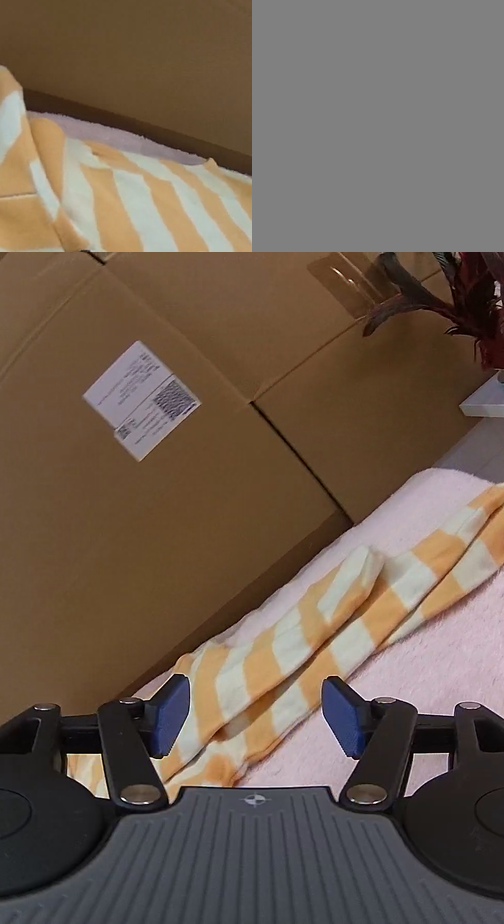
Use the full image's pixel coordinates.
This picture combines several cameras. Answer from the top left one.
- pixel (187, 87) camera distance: 0.319 meters
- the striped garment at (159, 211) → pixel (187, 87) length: 0.142 meters
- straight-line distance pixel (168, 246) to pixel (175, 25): 0.177 meters
